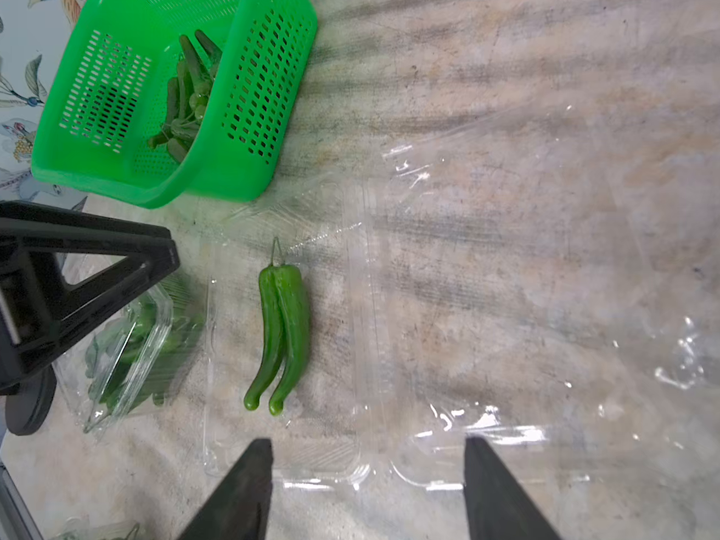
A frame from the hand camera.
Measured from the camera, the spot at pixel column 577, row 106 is 0.217 m away.
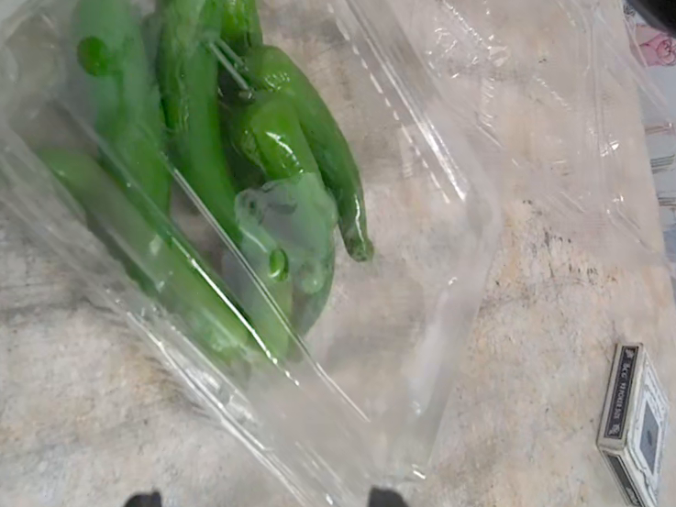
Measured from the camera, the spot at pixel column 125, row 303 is 0.196 m away.
